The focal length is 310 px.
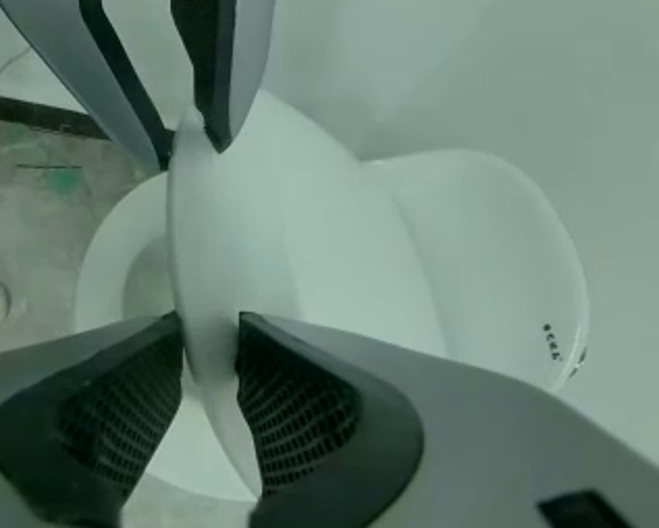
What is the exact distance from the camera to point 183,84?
22.37 inches

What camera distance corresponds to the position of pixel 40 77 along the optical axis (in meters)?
0.379

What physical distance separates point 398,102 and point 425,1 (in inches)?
12.26

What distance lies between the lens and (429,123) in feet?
2.784

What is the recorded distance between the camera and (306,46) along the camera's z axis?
1.927ft

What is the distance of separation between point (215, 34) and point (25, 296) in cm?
65.9

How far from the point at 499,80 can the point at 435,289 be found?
57.5cm

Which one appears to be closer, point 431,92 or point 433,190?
point 433,190

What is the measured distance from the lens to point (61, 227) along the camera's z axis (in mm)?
505

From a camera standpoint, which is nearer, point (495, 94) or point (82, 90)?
point (82, 90)

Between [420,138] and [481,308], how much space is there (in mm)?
595

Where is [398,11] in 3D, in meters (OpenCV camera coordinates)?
(0.192, -0.521, 0.567)

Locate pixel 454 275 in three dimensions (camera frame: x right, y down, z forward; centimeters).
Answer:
(17.3, 2.0, 46.7)

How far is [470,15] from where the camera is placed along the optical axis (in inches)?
24.74

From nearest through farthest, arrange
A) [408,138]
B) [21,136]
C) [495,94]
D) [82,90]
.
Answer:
1. [82,90]
2. [21,136]
3. [495,94]
4. [408,138]

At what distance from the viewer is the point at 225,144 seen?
4.83 inches

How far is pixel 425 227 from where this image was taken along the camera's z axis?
0.480 m

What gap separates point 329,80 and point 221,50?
0.709 metres

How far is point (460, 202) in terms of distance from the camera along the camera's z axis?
46.6 centimetres

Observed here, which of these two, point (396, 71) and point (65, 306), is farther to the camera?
point (396, 71)

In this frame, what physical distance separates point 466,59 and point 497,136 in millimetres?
217

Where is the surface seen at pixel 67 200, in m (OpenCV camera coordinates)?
(-0.564, -0.108, 0.521)

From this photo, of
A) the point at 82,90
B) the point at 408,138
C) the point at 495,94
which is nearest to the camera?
the point at 82,90
